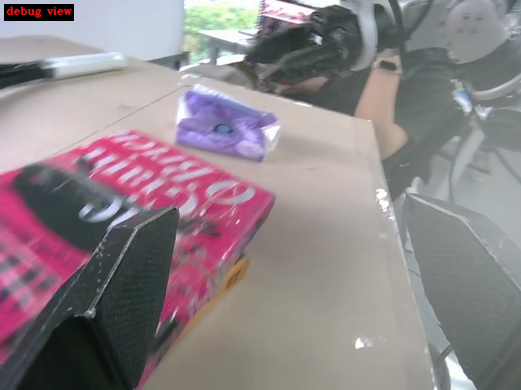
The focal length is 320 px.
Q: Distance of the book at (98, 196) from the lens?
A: ~8.1 in.
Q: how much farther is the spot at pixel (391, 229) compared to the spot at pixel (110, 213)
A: ~5.6 in.
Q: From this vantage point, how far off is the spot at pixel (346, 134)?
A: ~21.7 in.
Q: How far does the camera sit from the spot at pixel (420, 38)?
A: ~13.3 in.
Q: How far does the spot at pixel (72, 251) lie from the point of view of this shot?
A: ~6.4 in.
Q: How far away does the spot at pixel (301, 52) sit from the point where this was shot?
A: ~11.9 in.
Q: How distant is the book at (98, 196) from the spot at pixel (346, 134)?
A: ~17.4 in.
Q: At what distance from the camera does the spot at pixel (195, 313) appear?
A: ~6.5 in.
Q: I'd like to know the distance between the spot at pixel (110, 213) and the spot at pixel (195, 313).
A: ~3.2 in.
